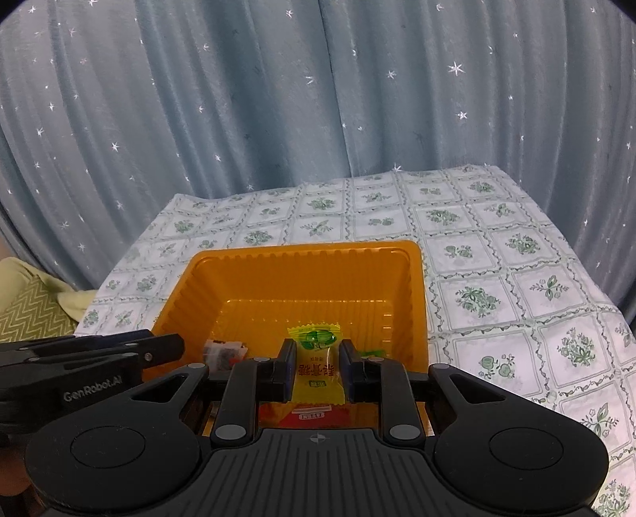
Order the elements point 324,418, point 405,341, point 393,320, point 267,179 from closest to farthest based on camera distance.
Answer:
1. point 324,418
2. point 405,341
3. point 393,320
4. point 267,179

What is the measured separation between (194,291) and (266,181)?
0.44 m

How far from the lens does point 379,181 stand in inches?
22.01

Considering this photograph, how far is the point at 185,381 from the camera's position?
0.08 metres

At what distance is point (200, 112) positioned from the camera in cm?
55.6

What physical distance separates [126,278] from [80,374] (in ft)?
1.58

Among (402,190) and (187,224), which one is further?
(187,224)

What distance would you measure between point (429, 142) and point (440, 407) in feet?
2.10

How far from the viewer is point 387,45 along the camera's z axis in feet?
1.48

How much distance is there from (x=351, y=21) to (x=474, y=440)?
607 mm

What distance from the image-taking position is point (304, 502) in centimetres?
3.9

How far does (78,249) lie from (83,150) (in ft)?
1.50

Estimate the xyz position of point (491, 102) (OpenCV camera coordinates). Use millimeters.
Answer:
(356, -353, 456)

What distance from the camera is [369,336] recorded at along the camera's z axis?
30.2cm

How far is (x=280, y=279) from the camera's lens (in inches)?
13.59

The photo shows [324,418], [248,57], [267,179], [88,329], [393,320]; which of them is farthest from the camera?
[267,179]

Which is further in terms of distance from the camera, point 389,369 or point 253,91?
point 253,91

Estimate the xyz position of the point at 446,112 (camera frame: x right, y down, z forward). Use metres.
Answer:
(0.267, -0.336, 0.507)

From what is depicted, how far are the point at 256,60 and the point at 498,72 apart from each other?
0.52 m

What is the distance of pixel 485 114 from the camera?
1.564ft

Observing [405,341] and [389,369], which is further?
[405,341]

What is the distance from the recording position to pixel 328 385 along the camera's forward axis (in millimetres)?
134

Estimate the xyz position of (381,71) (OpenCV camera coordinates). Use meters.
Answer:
(0.131, -0.416, 0.495)
